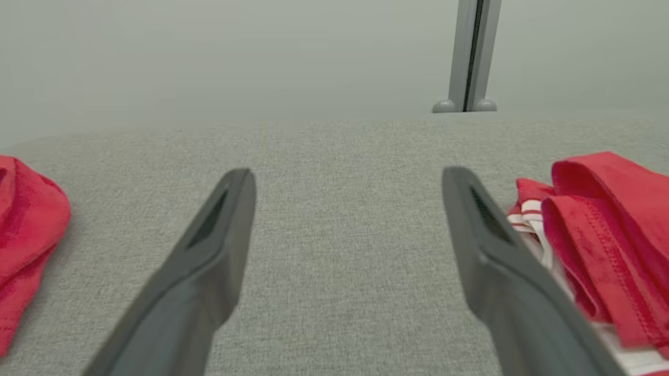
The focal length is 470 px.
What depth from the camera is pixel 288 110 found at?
811 mm

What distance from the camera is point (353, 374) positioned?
0.223m

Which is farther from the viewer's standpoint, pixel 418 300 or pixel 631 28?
pixel 631 28

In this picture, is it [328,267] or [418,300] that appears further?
[328,267]

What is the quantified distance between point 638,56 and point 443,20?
1.155ft

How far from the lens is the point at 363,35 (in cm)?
73.9

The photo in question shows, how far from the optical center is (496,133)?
1.381 feet

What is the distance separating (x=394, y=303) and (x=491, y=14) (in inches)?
24.47

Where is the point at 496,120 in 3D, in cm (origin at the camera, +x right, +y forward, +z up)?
(15.9, 45.0, 6.6)

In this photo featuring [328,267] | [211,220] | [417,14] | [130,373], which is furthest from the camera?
[417,14]

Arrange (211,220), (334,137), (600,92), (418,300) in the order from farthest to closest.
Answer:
(600,92)
(334,137)
(418,300)
(211,220)

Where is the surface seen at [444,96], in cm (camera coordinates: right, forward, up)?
(19.3, 80.5, 16.0)

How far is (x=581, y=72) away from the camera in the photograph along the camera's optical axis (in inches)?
30.68

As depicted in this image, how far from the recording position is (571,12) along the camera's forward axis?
0.720 meters

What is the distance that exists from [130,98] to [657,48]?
896mm

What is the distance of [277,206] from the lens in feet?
1.087

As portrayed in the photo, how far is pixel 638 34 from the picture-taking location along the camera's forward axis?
0.740 meters

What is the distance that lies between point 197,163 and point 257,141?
0.060 meters

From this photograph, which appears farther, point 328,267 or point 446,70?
point 446,70

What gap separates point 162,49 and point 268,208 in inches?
20.70

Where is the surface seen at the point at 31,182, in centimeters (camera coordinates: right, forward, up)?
(-19.2, 30.6, 0.4)

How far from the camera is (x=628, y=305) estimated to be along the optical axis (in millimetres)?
210

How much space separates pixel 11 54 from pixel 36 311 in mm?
648
